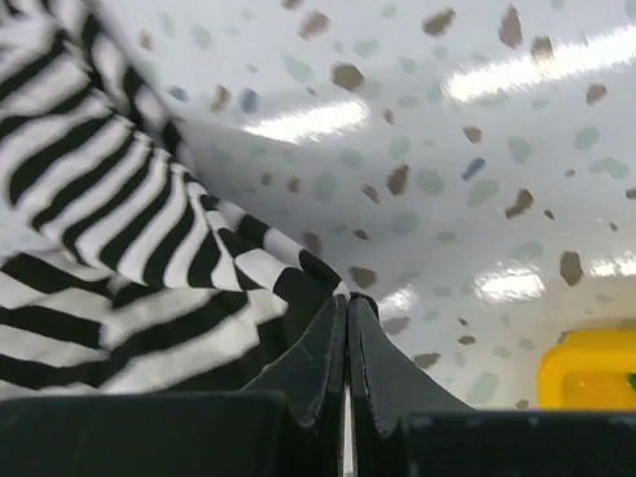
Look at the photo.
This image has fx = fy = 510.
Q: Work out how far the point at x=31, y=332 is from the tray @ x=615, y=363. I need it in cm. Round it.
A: 40
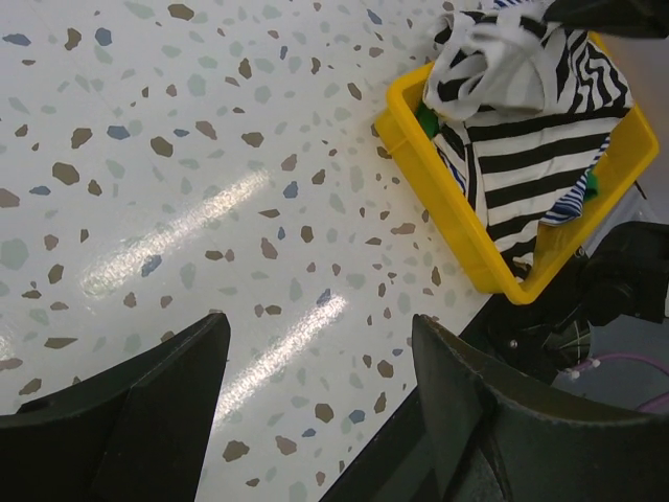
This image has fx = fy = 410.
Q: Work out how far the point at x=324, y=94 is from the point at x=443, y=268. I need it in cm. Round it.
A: 22
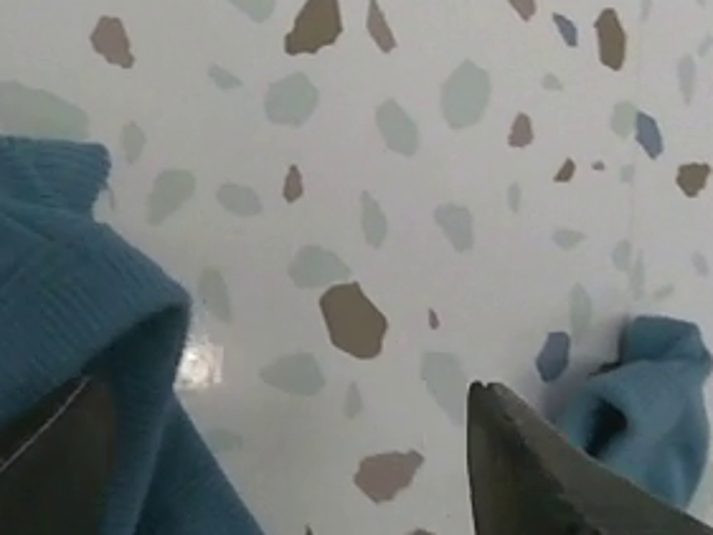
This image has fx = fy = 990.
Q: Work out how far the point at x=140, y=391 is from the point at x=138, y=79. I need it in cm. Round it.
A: 7
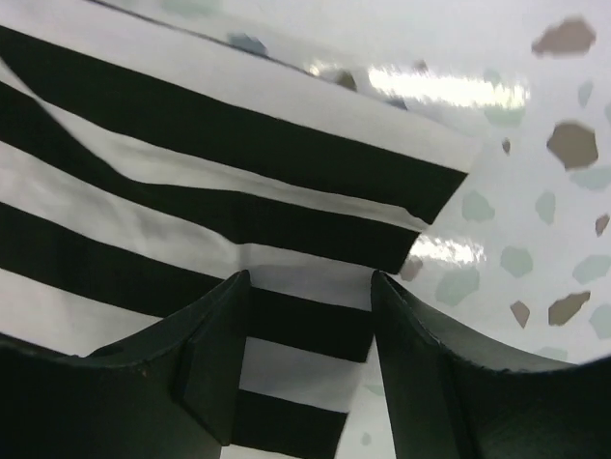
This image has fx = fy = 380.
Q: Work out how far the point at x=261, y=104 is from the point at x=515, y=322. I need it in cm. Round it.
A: 14
